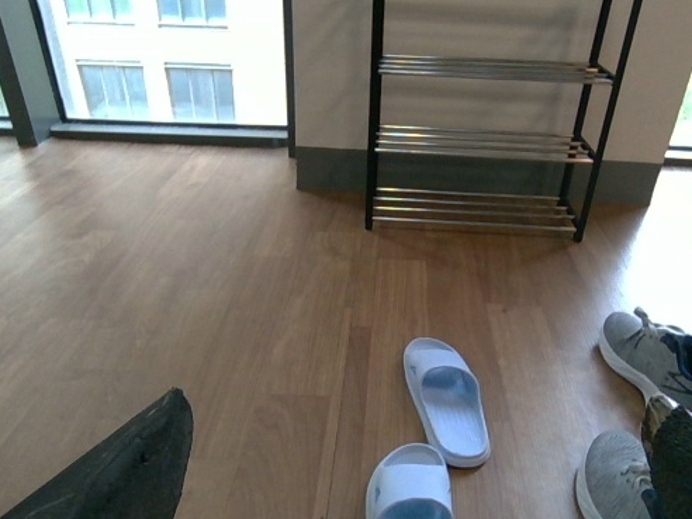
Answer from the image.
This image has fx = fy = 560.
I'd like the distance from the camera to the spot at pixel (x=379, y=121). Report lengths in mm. 1306 mm
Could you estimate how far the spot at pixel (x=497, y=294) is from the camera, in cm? 105.6 cm
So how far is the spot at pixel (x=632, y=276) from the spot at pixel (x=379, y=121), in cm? 64.3 cm
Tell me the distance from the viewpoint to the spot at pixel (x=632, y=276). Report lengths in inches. 44.5 in
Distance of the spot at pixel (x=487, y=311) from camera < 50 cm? no
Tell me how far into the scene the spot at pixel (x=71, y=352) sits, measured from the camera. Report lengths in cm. 91.2 cm
